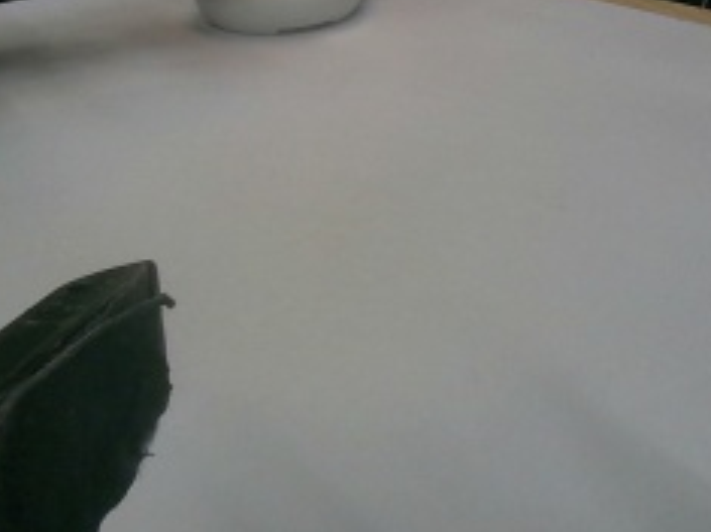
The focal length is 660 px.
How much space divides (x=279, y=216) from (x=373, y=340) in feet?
0.270

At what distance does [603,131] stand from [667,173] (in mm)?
43

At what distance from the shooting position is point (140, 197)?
0.949 ft

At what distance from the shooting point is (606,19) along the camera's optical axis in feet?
1.404

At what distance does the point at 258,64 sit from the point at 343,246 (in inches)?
7.55

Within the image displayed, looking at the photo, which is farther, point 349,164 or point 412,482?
point 349,164

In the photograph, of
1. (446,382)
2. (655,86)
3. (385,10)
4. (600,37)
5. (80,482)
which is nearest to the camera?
(80,482)

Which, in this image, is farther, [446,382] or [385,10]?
[385,10]

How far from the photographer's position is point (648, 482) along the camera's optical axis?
0.164 meters

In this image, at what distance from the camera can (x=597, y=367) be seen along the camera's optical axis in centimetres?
19.6

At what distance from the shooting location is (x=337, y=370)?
8.01 inches

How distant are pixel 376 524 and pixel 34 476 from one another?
0.365 ft

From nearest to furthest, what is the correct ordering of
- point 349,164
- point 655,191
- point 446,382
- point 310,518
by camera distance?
1. point 310,518
2. point 446,382
3. point 655,191
4. point 349,164

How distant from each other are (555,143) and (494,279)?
0.346 ft

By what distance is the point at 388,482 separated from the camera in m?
0.171

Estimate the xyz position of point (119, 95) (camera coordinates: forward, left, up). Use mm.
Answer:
(373, 130, 95)

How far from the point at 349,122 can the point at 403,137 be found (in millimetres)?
32

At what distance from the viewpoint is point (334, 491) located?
0.171 meters

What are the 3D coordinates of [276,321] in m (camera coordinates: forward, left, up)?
(0.222, 0.026, -0.019)

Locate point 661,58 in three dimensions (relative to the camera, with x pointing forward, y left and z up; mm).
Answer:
(372, -181, 122)

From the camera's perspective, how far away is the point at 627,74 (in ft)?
1.182

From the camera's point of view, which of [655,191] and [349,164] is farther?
[349,164]

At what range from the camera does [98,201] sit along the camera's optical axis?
289mm
